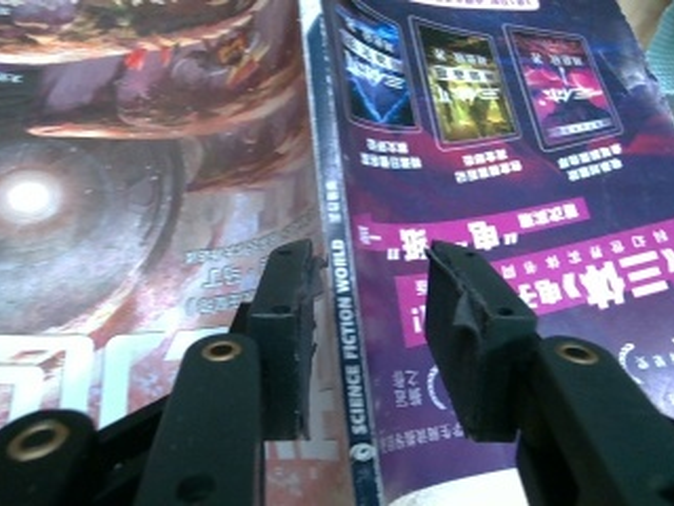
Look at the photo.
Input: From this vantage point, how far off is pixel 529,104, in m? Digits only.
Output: 0.205
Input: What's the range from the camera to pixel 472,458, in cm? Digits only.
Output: 13.4
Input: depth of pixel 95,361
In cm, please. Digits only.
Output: 14.4
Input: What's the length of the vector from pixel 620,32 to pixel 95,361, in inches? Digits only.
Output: 10.9
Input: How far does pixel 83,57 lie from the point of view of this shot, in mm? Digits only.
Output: 181
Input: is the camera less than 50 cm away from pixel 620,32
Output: Yes.
